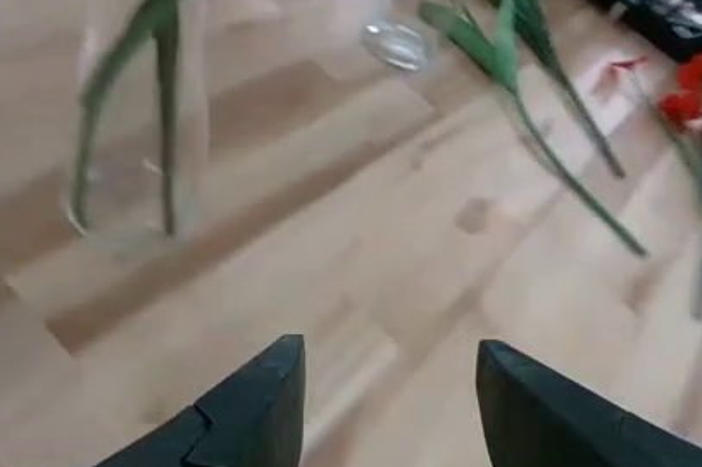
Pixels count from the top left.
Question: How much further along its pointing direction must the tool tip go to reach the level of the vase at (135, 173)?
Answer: 6.8 in

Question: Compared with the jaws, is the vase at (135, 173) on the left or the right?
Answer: left

